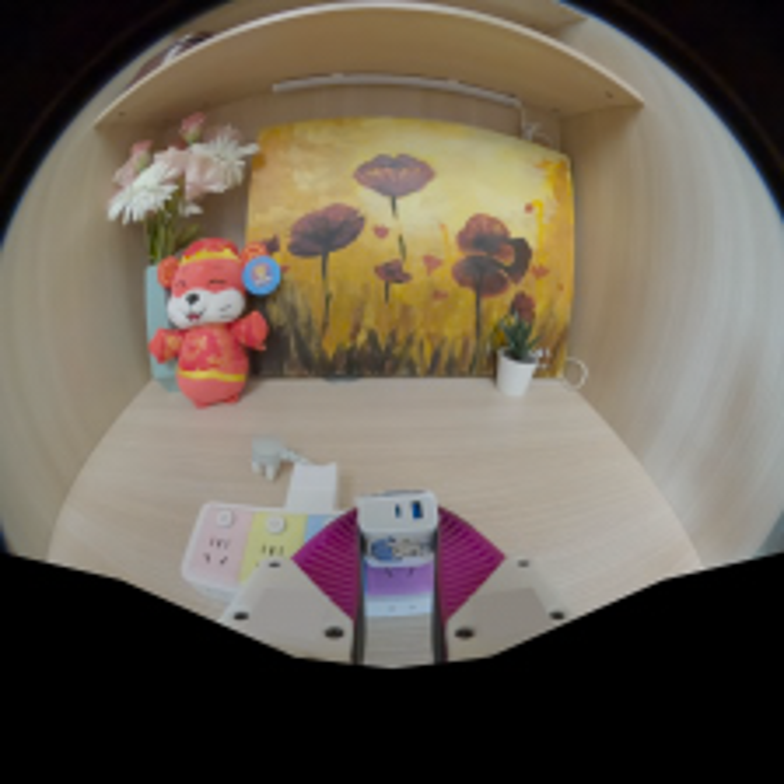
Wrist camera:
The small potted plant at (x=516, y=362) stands twelve centimetres high.
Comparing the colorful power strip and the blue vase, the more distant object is the blue vase.
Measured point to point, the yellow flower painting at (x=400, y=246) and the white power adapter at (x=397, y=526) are thirty-six centimetres apart.
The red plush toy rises twenty-one centimetres from the table.
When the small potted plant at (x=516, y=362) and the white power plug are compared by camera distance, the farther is the small potted plant.
